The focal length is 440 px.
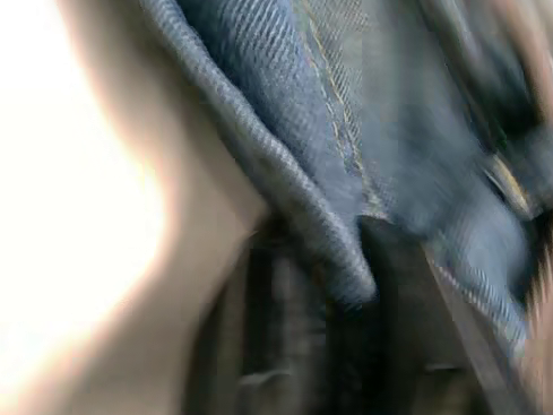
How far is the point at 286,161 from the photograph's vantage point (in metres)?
0.074

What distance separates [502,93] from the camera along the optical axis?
0.124 meters

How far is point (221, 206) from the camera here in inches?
3.29

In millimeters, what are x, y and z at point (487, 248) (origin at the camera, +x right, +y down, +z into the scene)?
(51, 10, 103)

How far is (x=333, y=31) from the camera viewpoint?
105mm

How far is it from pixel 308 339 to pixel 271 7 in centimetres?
5.7

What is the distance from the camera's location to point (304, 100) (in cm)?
8.2

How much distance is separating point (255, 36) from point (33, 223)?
0.155 feet

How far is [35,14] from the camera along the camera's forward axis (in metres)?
0.074

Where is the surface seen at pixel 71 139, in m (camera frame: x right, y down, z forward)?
(-0.034, -0.011, 0.075)

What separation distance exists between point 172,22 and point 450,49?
0.084 m

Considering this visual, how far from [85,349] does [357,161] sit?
0.066 meters

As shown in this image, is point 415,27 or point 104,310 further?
point 415,27

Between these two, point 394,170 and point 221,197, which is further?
point 394,170

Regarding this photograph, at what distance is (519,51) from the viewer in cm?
12.7

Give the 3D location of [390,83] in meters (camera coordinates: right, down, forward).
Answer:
(0.029, -0.032, 0.114)

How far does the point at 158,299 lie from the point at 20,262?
0.022 metres

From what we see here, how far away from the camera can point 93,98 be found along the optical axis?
0.077m

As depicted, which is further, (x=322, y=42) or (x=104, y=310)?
(x=322, y=42)

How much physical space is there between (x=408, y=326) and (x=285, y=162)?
0.106 feet

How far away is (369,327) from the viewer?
71 mm
